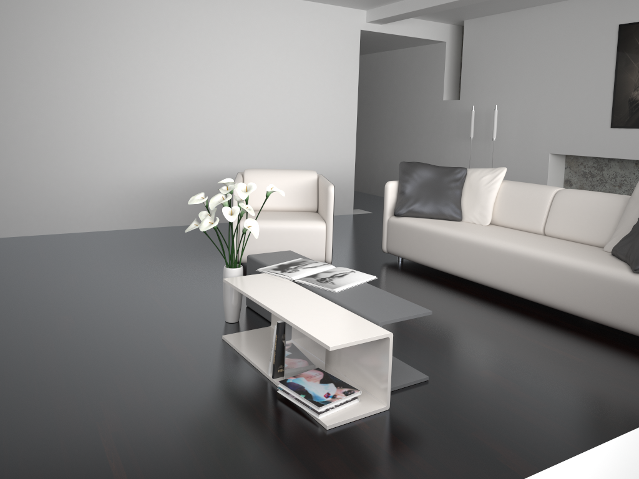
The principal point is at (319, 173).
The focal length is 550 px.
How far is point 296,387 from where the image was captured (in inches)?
87.3

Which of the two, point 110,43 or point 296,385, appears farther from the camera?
point 110,43

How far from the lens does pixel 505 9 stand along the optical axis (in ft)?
20.8

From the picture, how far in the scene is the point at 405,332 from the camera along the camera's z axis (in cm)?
298

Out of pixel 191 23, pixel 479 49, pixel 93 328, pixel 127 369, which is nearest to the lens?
pixel 127 369

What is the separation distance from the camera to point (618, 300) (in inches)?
116

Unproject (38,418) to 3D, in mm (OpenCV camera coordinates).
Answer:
(-1035, 901, 2023)

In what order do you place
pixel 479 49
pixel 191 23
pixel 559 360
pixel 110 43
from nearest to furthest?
pixel 559 360 → pixel 110 43 → pixel 191 23 → pixel 479 49

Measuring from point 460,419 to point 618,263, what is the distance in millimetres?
1591

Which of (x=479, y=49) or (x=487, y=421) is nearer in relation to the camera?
(x=487, y=421)

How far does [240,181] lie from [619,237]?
8.67 feet

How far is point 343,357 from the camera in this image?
7.88ft

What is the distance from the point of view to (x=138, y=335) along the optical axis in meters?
2.82

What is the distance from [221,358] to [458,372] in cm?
110

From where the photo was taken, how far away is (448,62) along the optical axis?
742 centimetres

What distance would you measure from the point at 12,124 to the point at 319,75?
3212 mm

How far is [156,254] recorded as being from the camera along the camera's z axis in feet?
14.8

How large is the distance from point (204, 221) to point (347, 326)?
0.98 metres

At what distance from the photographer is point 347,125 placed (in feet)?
22.0

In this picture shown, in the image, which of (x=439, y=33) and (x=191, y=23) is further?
(x=439, y=33)

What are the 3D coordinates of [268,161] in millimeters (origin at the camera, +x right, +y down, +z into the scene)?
(-574, -133, 6199)

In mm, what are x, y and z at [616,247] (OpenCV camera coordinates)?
(1774, 445, 3285)

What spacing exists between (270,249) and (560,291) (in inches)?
77.8
